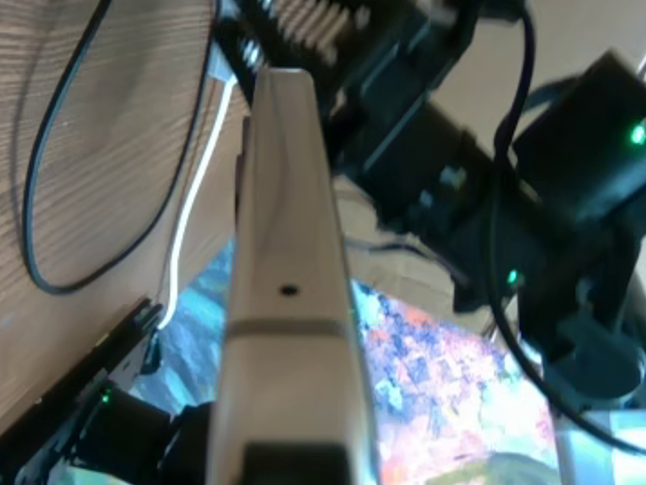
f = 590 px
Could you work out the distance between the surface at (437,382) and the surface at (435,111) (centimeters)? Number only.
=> 83.8
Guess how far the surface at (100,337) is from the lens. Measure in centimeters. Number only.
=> 49.3
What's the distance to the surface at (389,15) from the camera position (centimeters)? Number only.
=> 24.2
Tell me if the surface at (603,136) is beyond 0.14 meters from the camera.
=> Yes.
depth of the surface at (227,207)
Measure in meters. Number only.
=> 0.775
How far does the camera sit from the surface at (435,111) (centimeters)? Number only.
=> 28.2
